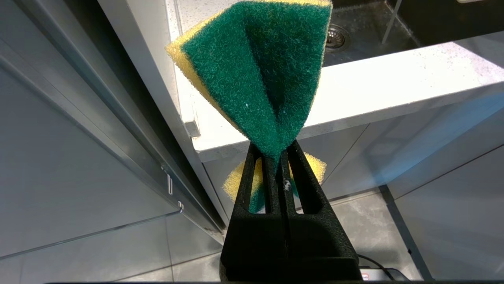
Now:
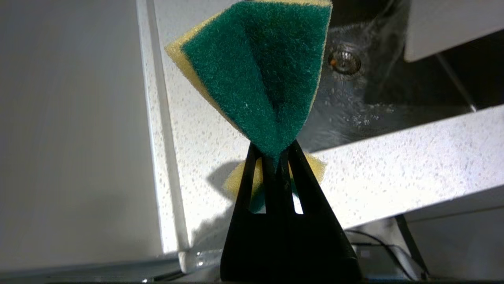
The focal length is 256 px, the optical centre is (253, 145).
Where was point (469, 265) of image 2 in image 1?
[448, 225]
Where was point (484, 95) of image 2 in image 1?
hidden
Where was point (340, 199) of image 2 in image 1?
[321, 103]
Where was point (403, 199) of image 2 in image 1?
[372, 102]
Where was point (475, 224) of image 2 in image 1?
[450, 183]
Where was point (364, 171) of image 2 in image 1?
[340, 84]
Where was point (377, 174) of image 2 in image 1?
[351, 86]
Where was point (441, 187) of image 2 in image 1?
[401, 95]
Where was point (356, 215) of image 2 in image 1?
[335, 113]
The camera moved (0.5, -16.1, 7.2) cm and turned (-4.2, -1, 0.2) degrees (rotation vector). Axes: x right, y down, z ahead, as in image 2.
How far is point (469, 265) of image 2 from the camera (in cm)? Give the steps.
Match in image 1: (448, 225)
Lens distortion: small
Without the rotation = (448, 225) rotated by (4.2, 1, -0.2) degrees = (451, 205)
Disparity in y = 205 - 265 = -60 px
Pixels from centre = 205 - 145 = 60 px
Depth = (focal length × move down - pixels from centre × move ahead) / disparity = (256 × (-16.1) - 60 × 7.2) / (-60) = (-4121.6 - 432) / (-60) = -4553.6 / (-60) = 75.9 cm
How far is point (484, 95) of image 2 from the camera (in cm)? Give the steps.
Match in image 1: hidden, so can't triangulate
Estimated depth ≈ 56.2 cm
